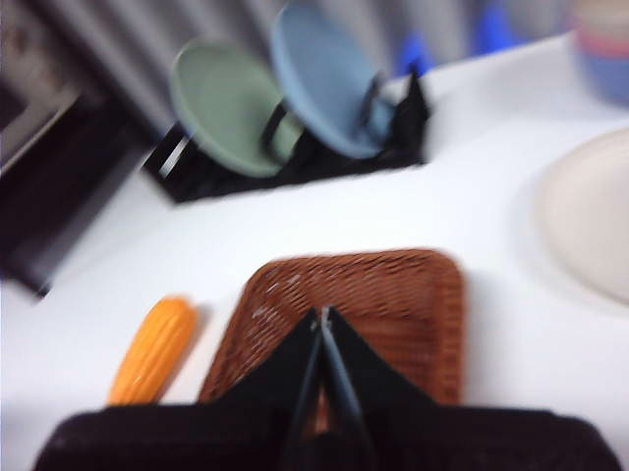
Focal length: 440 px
How long would a straight line from the orange-yellow corn @ (152, 349) to the basket @ (364, 314) be (millimeters)? Roughly is fine.

208 millimetres or so.

How far does the basket @ (364, 314) lie from the point of view of this shot (millimeters)? Roughly is fine.

402 millimetres or so.

Depth-wise, which is further back, the spot at (324, 163) or the orange-yellow corn @ (152, 349)?

the spot at (324, 163)

